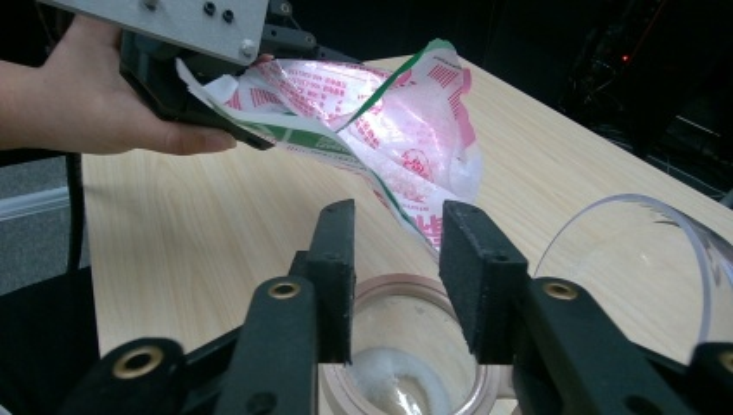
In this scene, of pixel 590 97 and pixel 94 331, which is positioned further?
pixel 590 97

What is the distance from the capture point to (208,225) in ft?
1.081

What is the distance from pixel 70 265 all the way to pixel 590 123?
6.630 feet

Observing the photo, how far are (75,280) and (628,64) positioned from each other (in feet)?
6.916

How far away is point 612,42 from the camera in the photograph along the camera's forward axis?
1.665m

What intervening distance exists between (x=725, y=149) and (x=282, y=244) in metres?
2.049

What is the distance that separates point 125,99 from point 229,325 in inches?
6.23

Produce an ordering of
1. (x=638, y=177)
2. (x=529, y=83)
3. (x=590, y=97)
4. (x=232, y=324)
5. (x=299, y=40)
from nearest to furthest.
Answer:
(x=299, y=40), (x=232, y=324), (x=638, y=177), (x=529, y=83), (x=590, y=97)

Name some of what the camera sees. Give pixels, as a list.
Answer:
- jar (407, 363)

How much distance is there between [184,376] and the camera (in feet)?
0.197

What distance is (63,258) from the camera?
39.49 inches

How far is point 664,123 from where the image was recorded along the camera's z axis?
138.7 centimetres

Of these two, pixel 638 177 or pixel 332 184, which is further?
pixel 638 177

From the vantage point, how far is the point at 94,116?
199 mm

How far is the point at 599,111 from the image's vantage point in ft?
5.843

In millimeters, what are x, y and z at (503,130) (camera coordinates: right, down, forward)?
(185, -102, 502)

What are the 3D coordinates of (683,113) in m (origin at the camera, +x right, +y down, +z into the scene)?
(1.477, -0.436, 1.732)

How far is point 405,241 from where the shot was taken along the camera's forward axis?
33.9 centimetres
